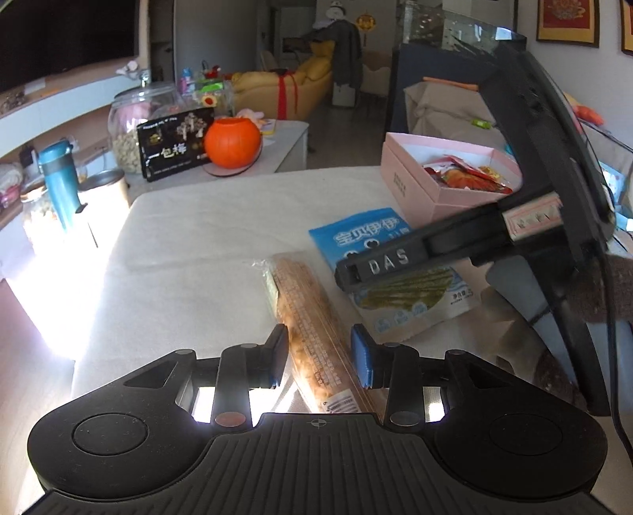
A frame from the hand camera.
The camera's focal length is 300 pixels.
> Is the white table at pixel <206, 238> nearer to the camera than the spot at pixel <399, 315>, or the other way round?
the spot at pixel <399, 315>
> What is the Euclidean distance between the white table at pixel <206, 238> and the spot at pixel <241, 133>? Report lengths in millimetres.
roughly 506 mm
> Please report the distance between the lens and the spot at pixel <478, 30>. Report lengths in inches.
roughly 57.8 in
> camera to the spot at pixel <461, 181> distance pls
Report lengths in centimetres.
roughly 33.9 cm
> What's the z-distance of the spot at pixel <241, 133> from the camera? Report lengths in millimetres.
roughly 685 mm
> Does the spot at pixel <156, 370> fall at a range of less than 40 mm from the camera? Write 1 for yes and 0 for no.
0
